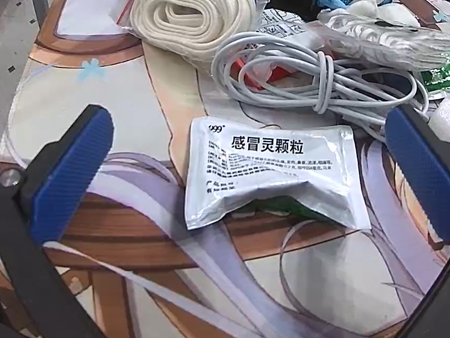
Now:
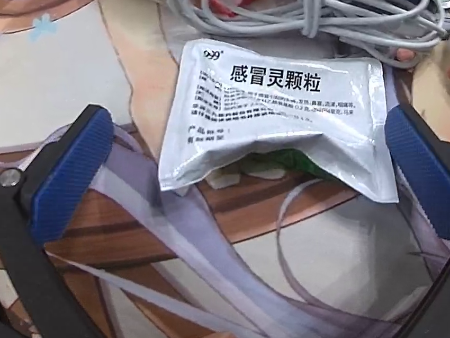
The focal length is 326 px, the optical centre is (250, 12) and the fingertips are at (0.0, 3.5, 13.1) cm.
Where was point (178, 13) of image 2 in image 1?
[218, 81]
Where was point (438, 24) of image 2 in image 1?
[422, 111]
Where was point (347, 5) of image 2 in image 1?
[352, 90]
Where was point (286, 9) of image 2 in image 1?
[303, 89]
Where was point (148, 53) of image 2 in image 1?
[187, 109]
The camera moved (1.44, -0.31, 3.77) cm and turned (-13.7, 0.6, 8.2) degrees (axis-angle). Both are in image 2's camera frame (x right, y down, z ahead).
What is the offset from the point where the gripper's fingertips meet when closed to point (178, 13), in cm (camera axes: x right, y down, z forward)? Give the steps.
In image 1: (218, 81)
Lens distortion: small
Without the rotation = (218, 81) rotated by (13.7, -0.6, -8.2) degrees = (220, 6)
Parallax in x = 220 - 178 = 42 px
Pixels from centre = 220 - 250 = -30 px
Depth = (focal length × move right - pixels from centre × move ahead) / parallax = (326 × 1.44 - (-30) × 3.77) / 42 = (469.44 - (-113.1)) / 42 = 582.54 / 42 = 13.9 cm
Right of the camera = (x - centre x) × depth / focal length = (178 - 250) × 13.9 / 326 = -3.1 cm
Down from the camera = (y - centre y) × depth / focal length = (13 - 12) × 13.9 / 326 = 0.0 cm
Offset = (right, down, depth) - fingertips = (-3.1, 0.0, 13.9) - (0.0, 3.5, 13.1) = (-3.1, -3.5, 0.8) cm
Would the fingertips close on that exact spot? no
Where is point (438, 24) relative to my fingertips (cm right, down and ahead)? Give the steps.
In image 1: (422, 111)
Lens distortion: too large to triangulate
Depth ≈ 13.4 cm
Right of the camera ≈ 8.8 cm
Down from the camera ≈ 0.5 cm
Offset = (right, down, depth) - fingertips = (8.8, 0.5, 13.4) - (0.0, 3.5, 13.1) = (8.8, -3.0, 0.3) cm
Would the fingertips close on that exact spot? no
